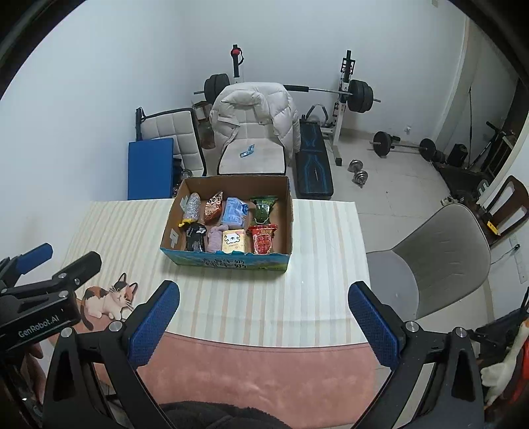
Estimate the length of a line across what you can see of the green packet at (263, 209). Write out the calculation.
Actual size ≈ 8.5 cm
Edges: (263, 196), (265, 224)
Size in pixels = √((265 - 263)² + (224 - 196)²) = 28 px
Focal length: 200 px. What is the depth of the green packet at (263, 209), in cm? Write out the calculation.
Distance = focal length × actual size / size in pixels = 200 × 8.5 / 28 = 60.7 cm
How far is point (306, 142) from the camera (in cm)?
169.6
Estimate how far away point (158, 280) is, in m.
0.53
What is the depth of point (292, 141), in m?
1.34
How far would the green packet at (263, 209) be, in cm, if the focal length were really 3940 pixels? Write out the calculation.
Distance = focal length × actual size / size in pixels = 3940 × 8.5 / 28 = 1196.1 cm
